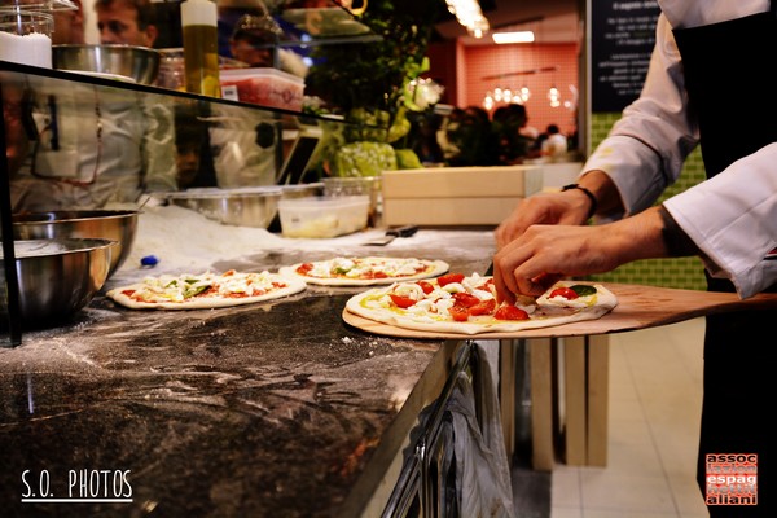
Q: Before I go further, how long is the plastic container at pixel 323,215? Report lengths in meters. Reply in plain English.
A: The longest measurement of the plastic container at pixel 323,215 is around 0.177 meters.
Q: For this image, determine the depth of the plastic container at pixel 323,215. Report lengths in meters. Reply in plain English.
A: In camera coordinates, the plastic container at pixel 323,215 has a depth of 2.196 meters.
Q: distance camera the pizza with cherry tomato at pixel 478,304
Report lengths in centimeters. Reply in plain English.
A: The estimated depth of the pizza with cherry tomato at pixel 478,304 from the camera is 143.5 centimeters.
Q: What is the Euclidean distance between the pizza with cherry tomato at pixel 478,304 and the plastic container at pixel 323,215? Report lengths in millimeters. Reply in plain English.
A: A string stretched from the pizza with cherry tomato at pixel 478,304 to the plastic container at pixel 323,215 would measure 816 millimeters.
